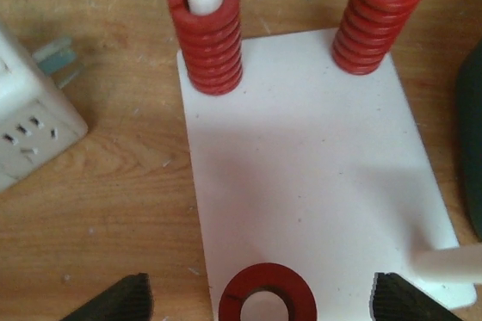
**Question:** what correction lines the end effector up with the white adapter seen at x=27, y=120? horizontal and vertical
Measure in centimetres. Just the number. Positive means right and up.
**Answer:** (-10.2, 2.9)

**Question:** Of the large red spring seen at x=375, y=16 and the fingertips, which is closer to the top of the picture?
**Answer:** The large red spring seen at x=375, y=16.

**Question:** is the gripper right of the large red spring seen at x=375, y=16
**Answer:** Nope.

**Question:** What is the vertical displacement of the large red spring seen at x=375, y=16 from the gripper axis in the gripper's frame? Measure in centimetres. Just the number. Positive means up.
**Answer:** 7.0

